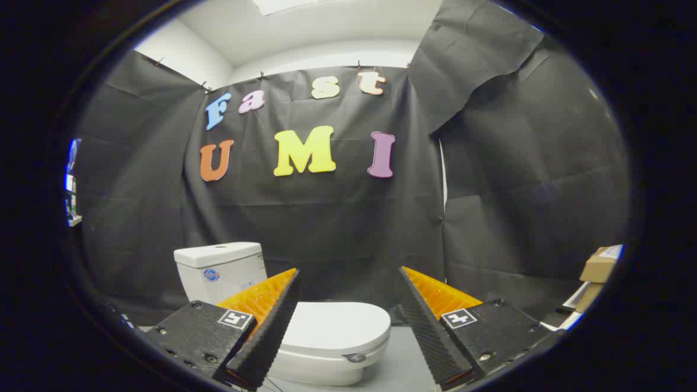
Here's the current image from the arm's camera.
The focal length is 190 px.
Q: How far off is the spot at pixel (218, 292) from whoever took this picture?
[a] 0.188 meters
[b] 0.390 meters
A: b
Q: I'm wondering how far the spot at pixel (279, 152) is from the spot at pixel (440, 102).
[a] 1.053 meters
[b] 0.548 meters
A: a
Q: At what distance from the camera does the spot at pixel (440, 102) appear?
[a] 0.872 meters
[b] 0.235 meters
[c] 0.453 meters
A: a
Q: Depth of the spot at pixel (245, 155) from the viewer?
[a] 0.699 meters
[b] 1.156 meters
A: b
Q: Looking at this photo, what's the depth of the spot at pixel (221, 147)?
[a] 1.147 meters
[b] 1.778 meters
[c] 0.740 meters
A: a
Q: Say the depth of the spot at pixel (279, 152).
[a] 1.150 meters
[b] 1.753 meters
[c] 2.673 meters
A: a
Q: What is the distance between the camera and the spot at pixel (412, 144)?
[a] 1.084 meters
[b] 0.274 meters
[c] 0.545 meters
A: a
